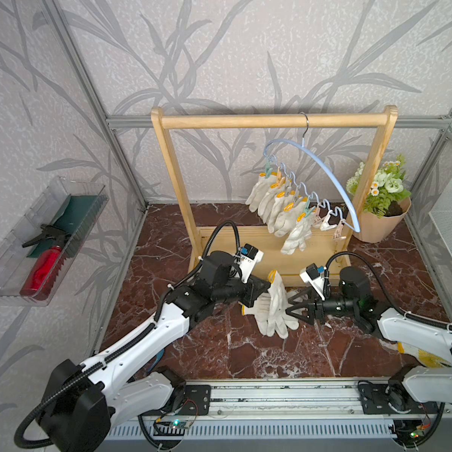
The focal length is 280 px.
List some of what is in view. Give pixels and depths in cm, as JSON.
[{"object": "red spray bottle", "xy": [39, 281], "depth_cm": 57.1}, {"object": "green cloth in tray", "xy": [71, 219], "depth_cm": 73.8}]
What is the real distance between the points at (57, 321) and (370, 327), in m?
0.829
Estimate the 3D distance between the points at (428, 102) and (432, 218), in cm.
39.2
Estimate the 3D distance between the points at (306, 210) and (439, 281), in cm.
65.4
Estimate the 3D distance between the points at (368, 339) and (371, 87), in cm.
80.1
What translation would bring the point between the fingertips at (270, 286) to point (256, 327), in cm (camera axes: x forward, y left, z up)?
11.4, 4.0, -15.4
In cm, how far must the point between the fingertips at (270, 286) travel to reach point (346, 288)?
20.2
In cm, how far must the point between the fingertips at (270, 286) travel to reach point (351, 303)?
21.6
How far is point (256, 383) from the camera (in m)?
0.785
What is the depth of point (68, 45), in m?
0.763
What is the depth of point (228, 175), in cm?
116.7
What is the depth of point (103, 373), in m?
0.421
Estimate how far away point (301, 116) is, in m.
0.615
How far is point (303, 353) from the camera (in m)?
0.833
